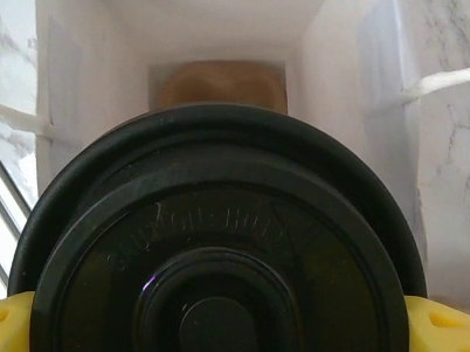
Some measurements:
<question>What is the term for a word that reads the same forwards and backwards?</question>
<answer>A palindrome</answer>
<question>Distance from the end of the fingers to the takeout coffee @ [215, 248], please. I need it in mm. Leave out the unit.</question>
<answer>23</answer>
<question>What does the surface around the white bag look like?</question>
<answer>Pale, marble-patterned</answer>
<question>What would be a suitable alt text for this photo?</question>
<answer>A round black lid between yellow gripper tips, seen from above over an open white bag.</answer>
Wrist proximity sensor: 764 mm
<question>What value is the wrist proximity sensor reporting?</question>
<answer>The wrist proximity sensor reports 764 mm.</answer>
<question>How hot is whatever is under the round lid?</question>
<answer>The photo can't show the temperature of what is under the lid.</answer>
